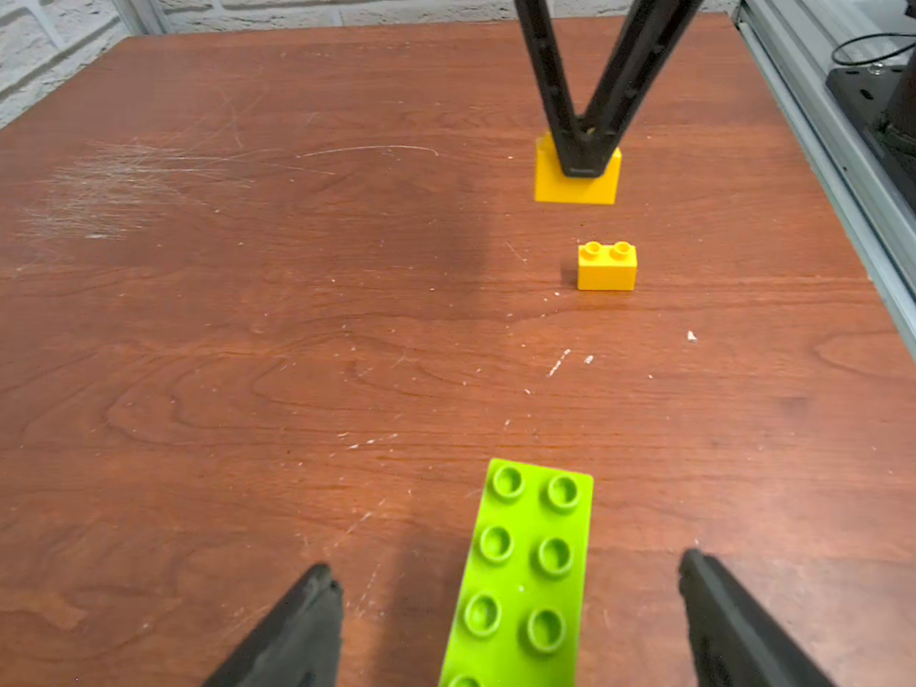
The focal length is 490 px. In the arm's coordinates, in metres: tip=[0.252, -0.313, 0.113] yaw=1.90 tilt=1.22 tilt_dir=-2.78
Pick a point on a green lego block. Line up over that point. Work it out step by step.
Green lego block: at (515, 637)
Spot straight below the gripper: (531, 613)
Offset right in the picture ≈ -0.004 m
Offset up in the picture ≈ -0.004 m
Picture right, in the arm's axes = (cos(yaw), sin(yaw)) = (cos(1.90), sin(1.90)) = (-0.323, 0.946)
Picture up, in the arm's axes = (-sin(yaw), cos(yaw)) = (-0.946, -0.323)
Move = offset right * picture right + offset up * picture up = -0.004 * (-0.323, 0.946) + (-0.004) * (-0.946, -0.323) = (0.005, -0.002) m
Goal = tip + move = (0.252, -0.313) + (0.005, -0.002) = (0.257, -0.315) m
Length of the move = sqrt(0.005^2 + (-0.002)^2) = 0.005 m
Lined up to begin with (within 0.02 m)? 0.005 < 0.02, so yes
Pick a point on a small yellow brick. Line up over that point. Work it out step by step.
Small yellow brick: at (607, 266)
Spot straight below the gripper: (531, 613)
Offset right in the picture ≈ 0.041 m
Offset up in the picture ≈ 0.164 m
Picture right, in the arm's axes = (cos(yaw), sin(yaw)) = (cos(1.90), sin(1.90)) = (-0.323, 0.946)
Picture up, in the arm's axes = (-sin(yaw), cos(yaw)) = (-0.946, -0.323)
Move = offset right * picture right + offset up * picture up = 0.041 * (-0.323, 0.946) + 0.164 * (-0.946, -0.323) = (-0.168, -0.014) m
Goal = tip + move = (0.252, -0.313) + (-0.168, -0.014) = (0.084, -0.327) m
Length of the move = sqrt((-0.168)^2 + (-0.014)^2) = 0.169 m
Lined up to begin with (within 0.02 m)? 0.169 >= 0.02, so no
